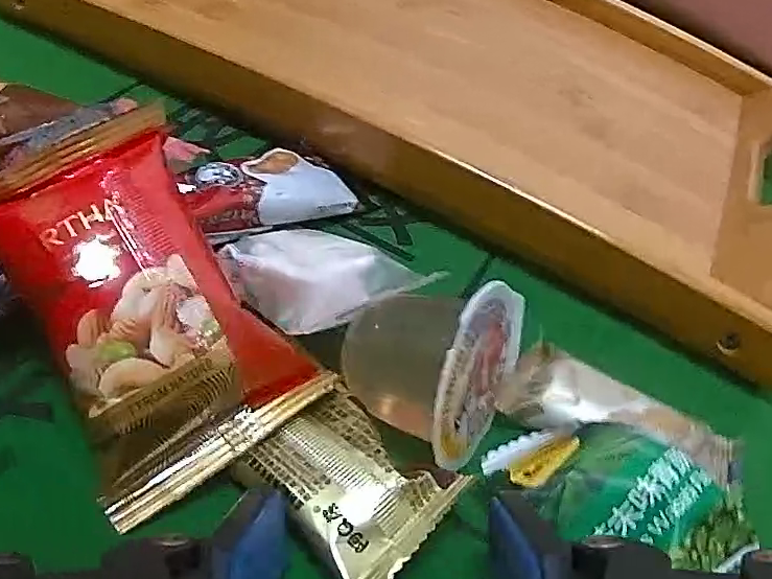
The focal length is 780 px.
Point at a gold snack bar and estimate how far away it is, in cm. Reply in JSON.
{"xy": [347, 487], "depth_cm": 17.3}
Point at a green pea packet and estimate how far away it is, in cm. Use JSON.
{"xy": [647, 495], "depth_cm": 17.8}
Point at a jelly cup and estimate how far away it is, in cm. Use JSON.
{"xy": [438, 364], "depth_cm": 17.9}
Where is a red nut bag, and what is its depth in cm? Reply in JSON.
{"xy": [134, 296], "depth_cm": 16.8}
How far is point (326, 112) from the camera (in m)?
0.27
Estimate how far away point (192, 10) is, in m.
0.33
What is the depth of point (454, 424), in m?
0.18
